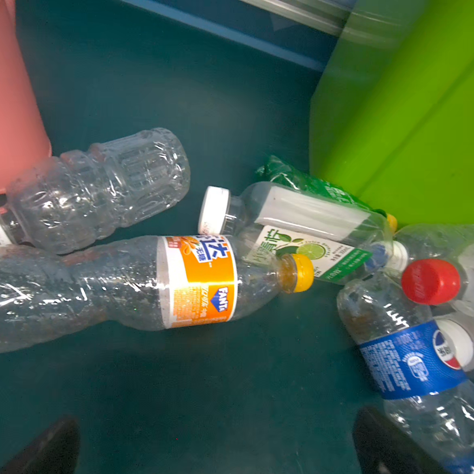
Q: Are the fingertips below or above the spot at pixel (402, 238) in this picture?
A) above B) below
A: B
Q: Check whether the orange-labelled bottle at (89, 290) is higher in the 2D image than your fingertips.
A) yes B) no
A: A
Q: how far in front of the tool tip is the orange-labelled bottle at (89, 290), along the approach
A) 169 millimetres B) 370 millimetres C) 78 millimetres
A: C
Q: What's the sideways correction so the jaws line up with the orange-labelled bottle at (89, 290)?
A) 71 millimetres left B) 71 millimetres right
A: A
